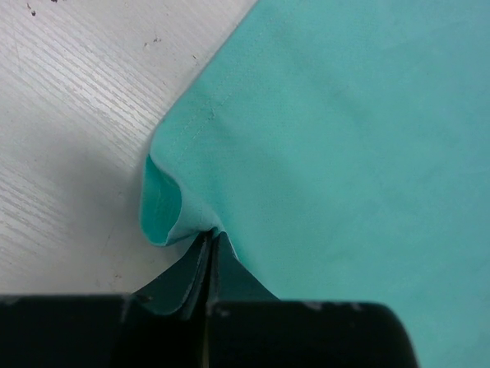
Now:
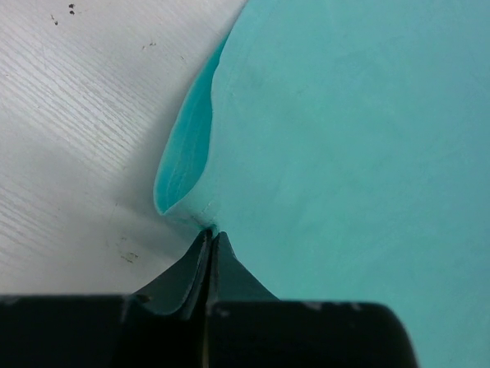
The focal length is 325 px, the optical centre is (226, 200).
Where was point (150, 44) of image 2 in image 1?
[154, 39]
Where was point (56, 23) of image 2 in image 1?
[33, 13]
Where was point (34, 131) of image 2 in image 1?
[7, 150]
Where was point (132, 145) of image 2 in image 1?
[129, 165]
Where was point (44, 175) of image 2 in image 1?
[20, 204]
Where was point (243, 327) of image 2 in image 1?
on the gripper
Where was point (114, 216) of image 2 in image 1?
[106, 251]
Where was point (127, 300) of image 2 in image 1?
on the gripper
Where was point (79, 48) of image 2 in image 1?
[63, 45]
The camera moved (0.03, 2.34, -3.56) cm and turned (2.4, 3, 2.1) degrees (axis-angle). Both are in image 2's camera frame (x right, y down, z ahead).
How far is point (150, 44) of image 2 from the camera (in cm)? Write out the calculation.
Match in image 1: (154, 39)
Lens distortion: small
With the camera's turn undone = (154, 39) rotated by (-2.4, -3, -2.1) degrees = (132, 57)
Disparity in x = 132 − 150 = -18 px
Pixels from centre = 132 − 226 = -94 px
Depth = (focal length × move right − pixels from centre × move ahead) ÷ disparity = (325 × 0.03 − (-94) × (-3.56)) ÷ (-18) = (9.75 − 334.64) ÷ (-18) = -324.89 ÷ (-18) = 18.0 cm
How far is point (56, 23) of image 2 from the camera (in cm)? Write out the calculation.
Match in image 1: (33, 13)
Lens distortion: small
With the camera's turn undone = (33, 13) rotated by (-2.4, -3, -2.1) degrees = (7, 32)
Disparity in x = 7 − 56 = -49 px
Pixels from centre = 7 − 226 = -219 px
Depth = (focal length × move right − pixels from centre × move ahead) ÷ disparity = (325 × 0.03 − (-219) × (-3.56)) ÷ (-49) = (9.75 − 779.64) ÷ (-49) = -769.89 ÷ (-49) = 15.7 cm
